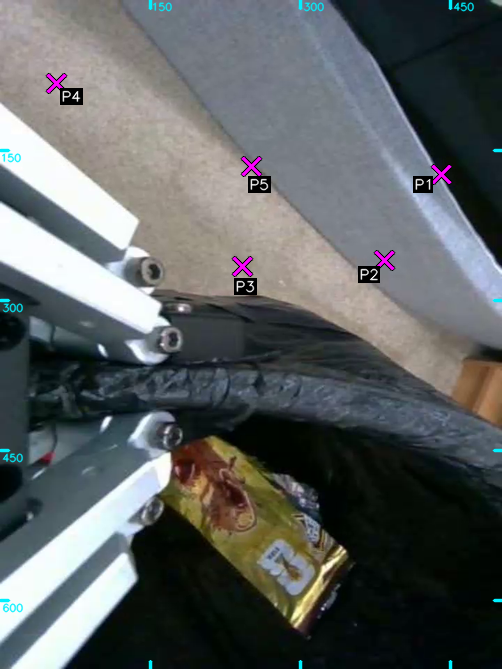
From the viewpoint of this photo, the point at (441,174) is 437 mm away.
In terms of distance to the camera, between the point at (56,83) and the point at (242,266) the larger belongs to the point at (242,266).
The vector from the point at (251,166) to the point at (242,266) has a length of 152 mm.
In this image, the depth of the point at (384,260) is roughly 582 mm.
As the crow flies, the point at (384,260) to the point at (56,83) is 424 mm.
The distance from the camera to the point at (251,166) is 522 mm.
